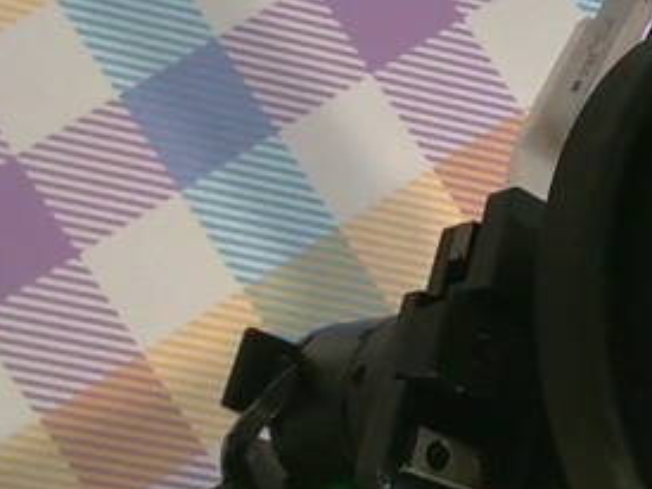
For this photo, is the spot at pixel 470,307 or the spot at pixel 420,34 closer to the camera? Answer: the spot at pixel 470,307
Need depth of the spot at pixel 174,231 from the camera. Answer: 72.8 cm
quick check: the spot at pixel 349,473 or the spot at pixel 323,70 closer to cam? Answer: the spot at pixel 349,473
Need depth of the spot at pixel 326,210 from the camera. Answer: 73.3 cm
